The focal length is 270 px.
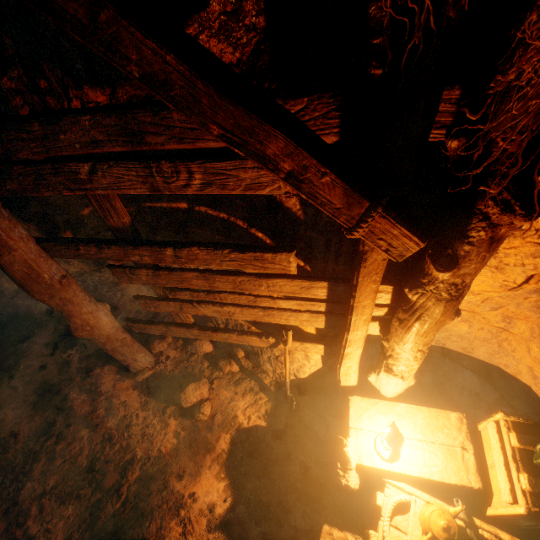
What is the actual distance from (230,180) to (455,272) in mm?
1314

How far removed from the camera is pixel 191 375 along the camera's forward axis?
390 centimetres

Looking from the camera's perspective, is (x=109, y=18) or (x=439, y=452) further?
(x=439, y=452)

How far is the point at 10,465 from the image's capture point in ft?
11.0

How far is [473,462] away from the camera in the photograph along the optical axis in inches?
92.4

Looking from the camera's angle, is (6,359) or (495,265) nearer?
(495,265)

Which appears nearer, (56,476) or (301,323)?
(301,323)

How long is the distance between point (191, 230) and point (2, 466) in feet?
12.6

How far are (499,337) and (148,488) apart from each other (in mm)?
4297

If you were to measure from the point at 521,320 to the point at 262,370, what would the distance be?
2984 millimetres

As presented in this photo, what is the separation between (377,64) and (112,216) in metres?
2.06

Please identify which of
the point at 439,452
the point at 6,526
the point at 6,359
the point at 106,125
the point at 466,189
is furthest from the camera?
the point at 6,359

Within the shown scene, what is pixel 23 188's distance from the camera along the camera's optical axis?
6.52ft

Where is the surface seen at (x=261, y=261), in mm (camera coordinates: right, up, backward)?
(-61, 61, -2061)

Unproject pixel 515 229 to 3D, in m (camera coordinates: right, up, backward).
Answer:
(1.06, 0.18, -1.17)

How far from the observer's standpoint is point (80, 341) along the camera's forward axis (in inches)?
181

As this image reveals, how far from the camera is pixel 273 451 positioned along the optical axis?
308cm

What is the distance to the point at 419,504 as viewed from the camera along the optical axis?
225 cm

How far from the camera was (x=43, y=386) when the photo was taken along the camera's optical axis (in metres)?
4.02

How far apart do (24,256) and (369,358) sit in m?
4.00

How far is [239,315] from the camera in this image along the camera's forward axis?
2746 millimetres

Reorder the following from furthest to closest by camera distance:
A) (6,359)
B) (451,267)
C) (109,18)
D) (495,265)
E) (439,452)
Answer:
(6,359) → (439,452) → (495,265) → (451,267) → (109,18)

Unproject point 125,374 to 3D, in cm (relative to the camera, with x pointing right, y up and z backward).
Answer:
(-221, -159, -412)
